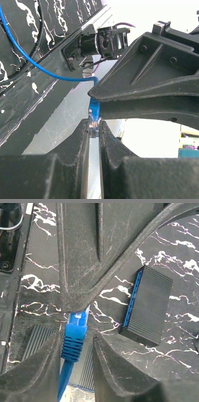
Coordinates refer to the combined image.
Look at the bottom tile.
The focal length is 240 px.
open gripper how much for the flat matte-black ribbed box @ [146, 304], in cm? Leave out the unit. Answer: 7.0
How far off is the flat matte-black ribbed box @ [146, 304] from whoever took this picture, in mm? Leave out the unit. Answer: 423
